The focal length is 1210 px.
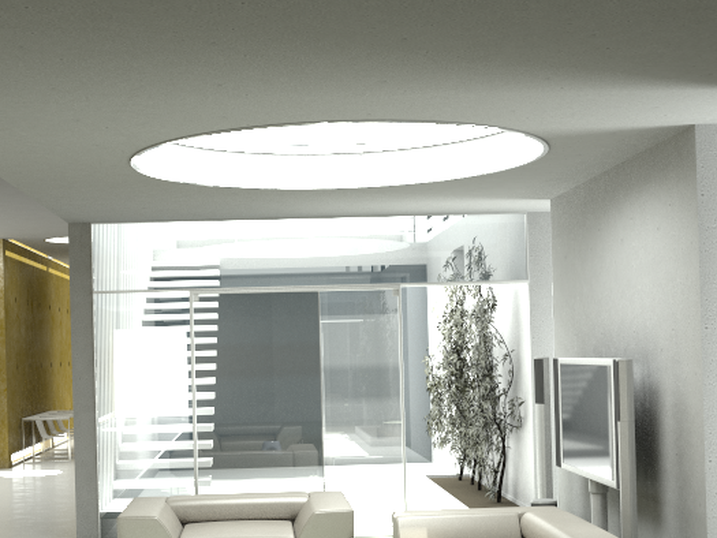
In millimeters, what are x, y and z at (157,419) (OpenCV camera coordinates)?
(-1697, 1274, 10108)

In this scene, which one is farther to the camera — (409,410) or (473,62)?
(409,410)

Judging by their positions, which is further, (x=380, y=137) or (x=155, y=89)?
(x=380, y=137)

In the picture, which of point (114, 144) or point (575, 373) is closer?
point (114, 144)

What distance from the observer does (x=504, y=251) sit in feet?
34.3

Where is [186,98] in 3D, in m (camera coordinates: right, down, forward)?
(-0.77, -0.75, 5.41)

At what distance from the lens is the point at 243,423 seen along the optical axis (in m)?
10.1

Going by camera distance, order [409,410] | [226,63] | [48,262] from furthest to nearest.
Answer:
[48,262]
[409,410]
[226,63]

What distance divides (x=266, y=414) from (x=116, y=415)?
50.0 inches

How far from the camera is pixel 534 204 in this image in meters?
9.93

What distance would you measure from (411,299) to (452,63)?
1165 centimetres

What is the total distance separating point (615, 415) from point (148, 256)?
4553 mm

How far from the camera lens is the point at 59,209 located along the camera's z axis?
30.2ft

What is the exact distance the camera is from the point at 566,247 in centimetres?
920

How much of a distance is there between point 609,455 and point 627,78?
280 cm

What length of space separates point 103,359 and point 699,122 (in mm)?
5556

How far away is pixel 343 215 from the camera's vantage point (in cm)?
1025

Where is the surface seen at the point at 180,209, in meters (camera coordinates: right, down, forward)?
(-1.39, -0.46, 9.47)

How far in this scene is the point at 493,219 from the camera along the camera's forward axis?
1047cm

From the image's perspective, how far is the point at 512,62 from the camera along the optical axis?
496cm

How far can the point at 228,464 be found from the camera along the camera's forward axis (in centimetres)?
1009

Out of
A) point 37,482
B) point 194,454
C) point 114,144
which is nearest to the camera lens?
point 114,144

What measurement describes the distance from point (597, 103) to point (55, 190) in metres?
3.93
